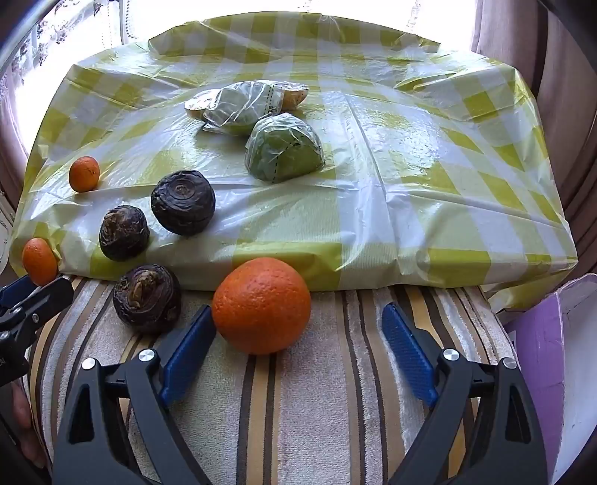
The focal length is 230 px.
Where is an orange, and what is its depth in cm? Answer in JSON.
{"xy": [262, 303], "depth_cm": 8.4}
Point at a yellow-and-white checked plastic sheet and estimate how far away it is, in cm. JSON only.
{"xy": [434, 187], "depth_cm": 15.9}
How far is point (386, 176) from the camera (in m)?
0.161
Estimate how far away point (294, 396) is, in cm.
7.9
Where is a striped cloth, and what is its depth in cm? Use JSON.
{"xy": [326, 410], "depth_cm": 7.4}
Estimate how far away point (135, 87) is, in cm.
27.3
